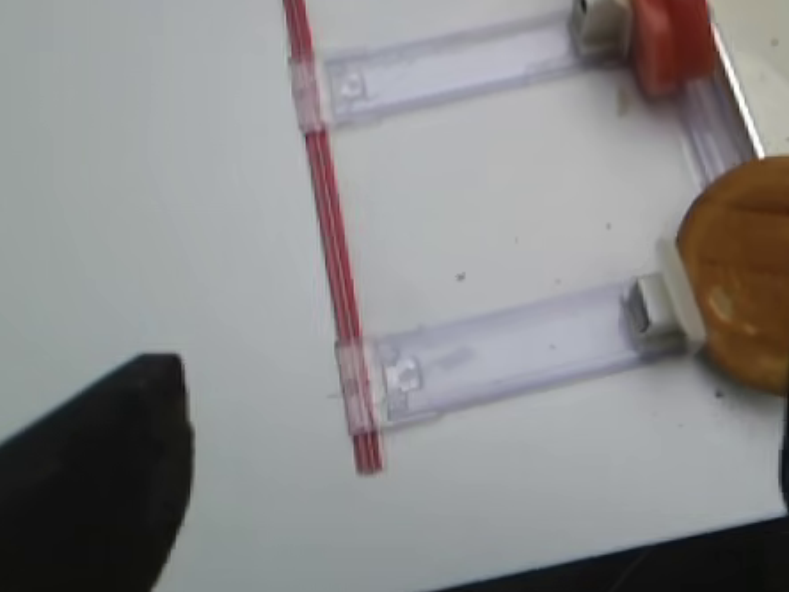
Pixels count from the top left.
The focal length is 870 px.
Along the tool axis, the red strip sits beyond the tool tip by seven inches.
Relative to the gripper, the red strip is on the left.
